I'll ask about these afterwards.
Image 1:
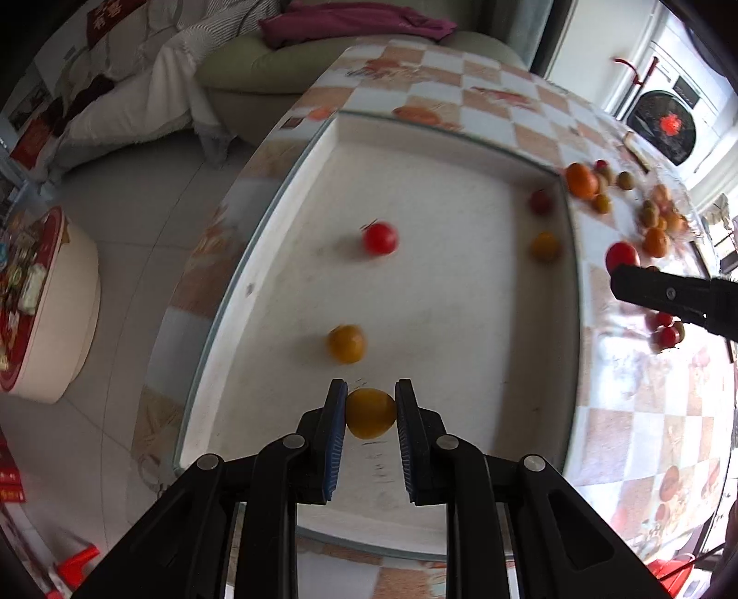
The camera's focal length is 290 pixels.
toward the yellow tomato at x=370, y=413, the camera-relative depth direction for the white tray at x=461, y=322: closer
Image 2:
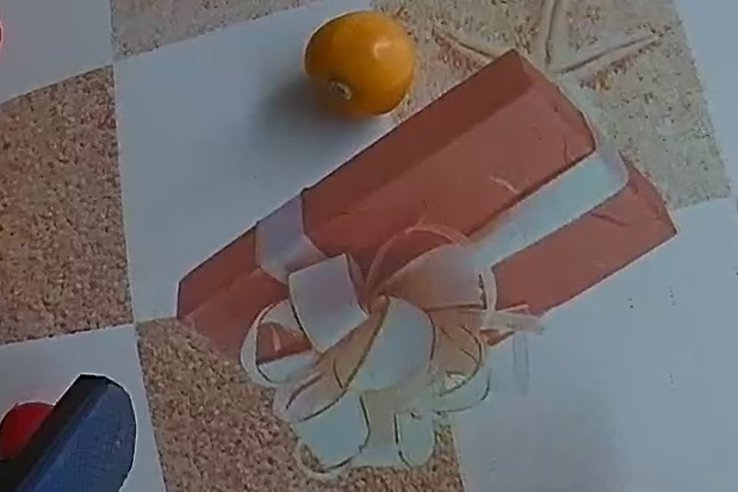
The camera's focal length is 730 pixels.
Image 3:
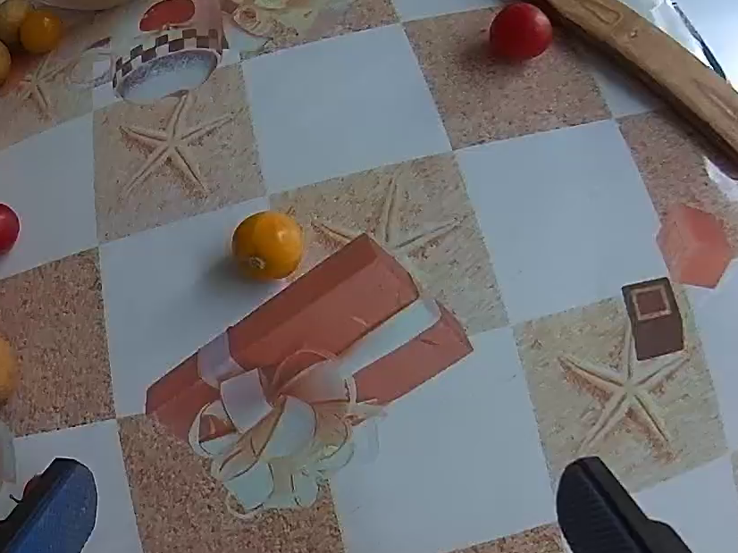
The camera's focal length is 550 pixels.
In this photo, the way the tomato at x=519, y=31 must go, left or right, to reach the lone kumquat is left.
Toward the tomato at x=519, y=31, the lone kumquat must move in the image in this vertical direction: up.
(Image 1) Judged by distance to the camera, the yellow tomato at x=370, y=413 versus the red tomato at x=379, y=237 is closer.
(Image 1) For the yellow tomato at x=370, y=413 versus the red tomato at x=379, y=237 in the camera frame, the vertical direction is down.
